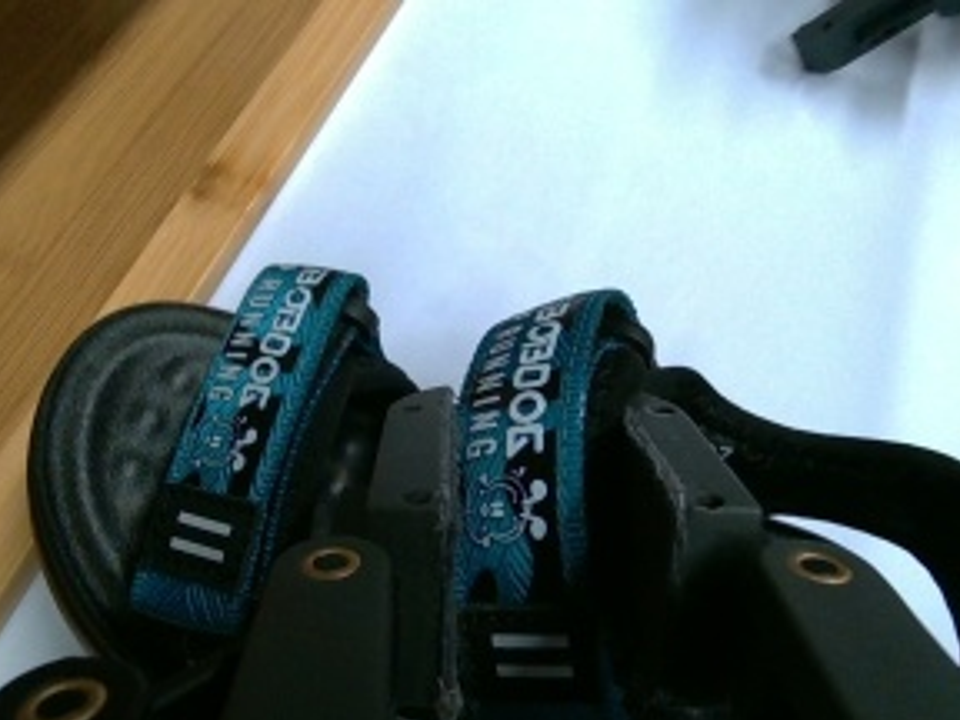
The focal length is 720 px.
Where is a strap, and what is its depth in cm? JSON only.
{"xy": [261, 418], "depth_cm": 9.3}
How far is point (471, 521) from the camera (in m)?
0.08
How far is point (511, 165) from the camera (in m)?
0.23
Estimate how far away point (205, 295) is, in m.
0.20
